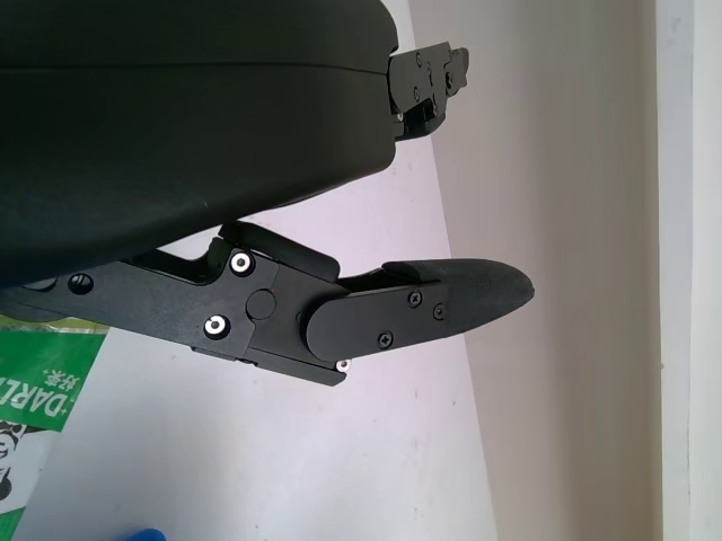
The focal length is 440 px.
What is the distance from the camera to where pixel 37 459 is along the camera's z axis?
122 millimetres

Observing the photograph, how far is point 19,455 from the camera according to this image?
118mm
